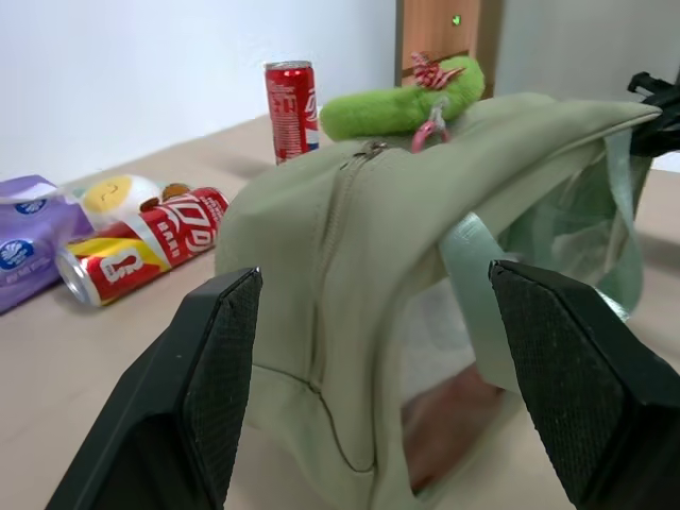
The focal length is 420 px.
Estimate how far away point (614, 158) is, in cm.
19.7
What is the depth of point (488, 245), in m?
0.13
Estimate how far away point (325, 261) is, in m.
0.14
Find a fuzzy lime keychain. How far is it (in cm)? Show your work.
Location: (395, 111)
Edges: (321, 125), (480, 71)
Size in the image = sqrt((480 - 321)^2 + (125 - 71)^2) = 168 px
Real size: about 7.4 cm
Distance from the camera = focal length * real size / size in the image = 420 * 7.4 / 168 = 18.5 cm
